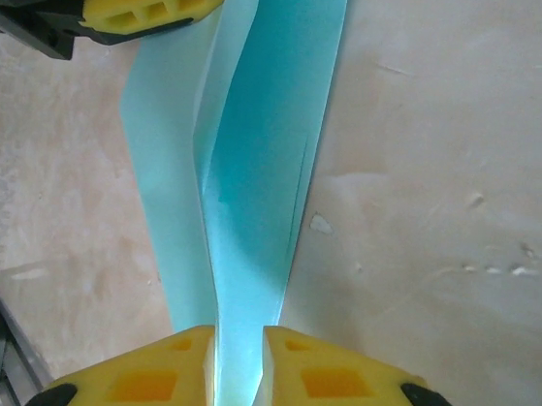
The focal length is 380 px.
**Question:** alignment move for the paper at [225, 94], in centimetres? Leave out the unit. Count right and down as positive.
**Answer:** [-0.4, -5.0]

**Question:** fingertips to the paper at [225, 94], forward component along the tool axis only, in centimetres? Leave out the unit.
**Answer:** 5.7

